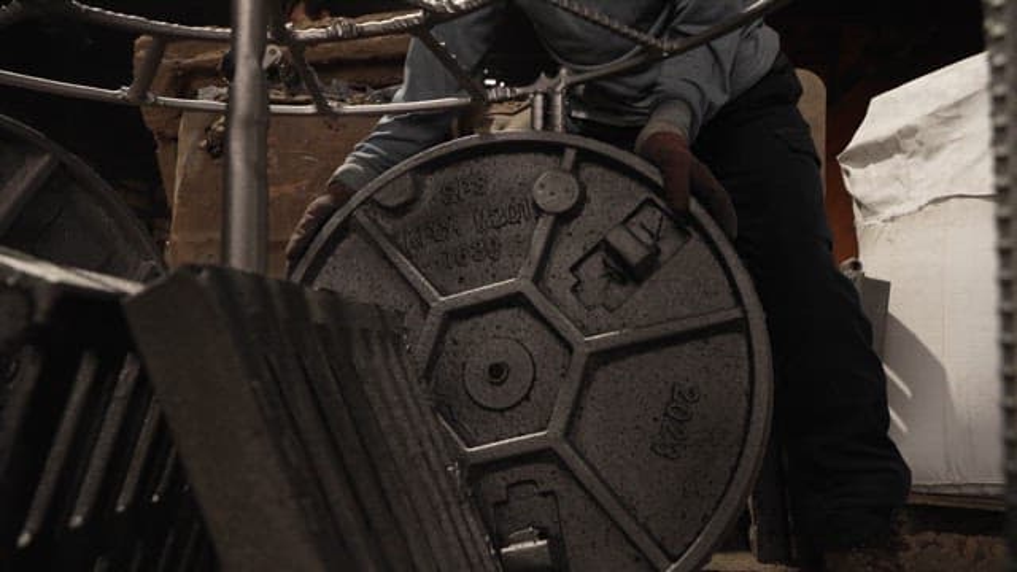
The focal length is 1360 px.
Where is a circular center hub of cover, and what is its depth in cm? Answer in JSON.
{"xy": [499, 374], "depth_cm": 188.8}
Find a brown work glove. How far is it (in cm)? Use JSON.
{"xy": [688, 180], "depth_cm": 184.8}
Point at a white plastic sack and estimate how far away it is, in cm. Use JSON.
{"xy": [935, 270], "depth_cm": 233.0}
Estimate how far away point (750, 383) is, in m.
1.80
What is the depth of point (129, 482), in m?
1.34
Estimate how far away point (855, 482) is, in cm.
204.7
